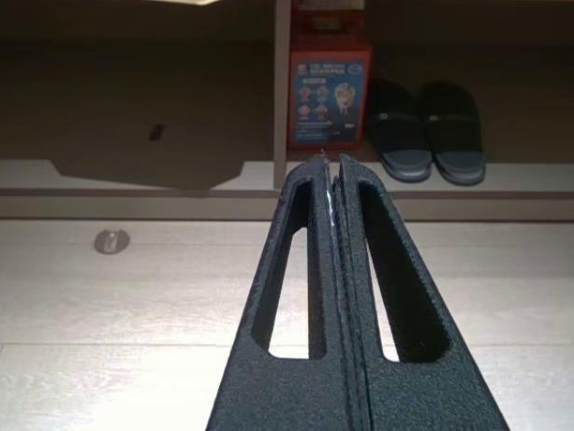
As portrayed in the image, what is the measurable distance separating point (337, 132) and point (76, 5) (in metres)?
0.649

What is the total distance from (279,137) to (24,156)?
0.455 m

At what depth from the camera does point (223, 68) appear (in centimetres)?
125.1

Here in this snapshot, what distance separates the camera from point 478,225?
41.54 inches

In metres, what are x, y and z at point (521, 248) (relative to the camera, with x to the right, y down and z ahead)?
(0.390, 0.054, 1.020)

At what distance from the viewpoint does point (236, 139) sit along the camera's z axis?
1.092m

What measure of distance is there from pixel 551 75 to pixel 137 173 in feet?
2.857

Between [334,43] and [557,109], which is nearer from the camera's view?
[334,43]

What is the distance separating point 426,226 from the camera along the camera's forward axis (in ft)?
3.444

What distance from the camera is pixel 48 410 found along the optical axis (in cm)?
79.1

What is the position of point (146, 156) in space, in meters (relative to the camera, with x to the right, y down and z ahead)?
(-0.244, -0.103, 1.052)

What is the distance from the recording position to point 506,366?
2.827ft

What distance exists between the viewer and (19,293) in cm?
92.0

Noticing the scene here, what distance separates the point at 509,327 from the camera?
91.1 cm

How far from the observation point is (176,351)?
33.93 inches

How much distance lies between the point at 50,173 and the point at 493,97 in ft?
2.767

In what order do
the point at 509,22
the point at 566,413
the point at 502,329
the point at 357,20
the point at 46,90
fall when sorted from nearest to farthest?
the point at 566,413, the point at 502,329, the point at 357,20, the point at 46,90, the point at 509,22

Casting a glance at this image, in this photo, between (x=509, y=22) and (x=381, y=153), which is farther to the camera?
(x=509, y=22)

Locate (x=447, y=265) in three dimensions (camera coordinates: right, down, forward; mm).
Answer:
(259, 80, 992)

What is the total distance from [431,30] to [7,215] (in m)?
0.946

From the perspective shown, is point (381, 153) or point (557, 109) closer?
point (381, 153)

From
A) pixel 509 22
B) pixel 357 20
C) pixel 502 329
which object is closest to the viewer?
pixel 502 329

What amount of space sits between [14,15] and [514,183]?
107.3 centimetres
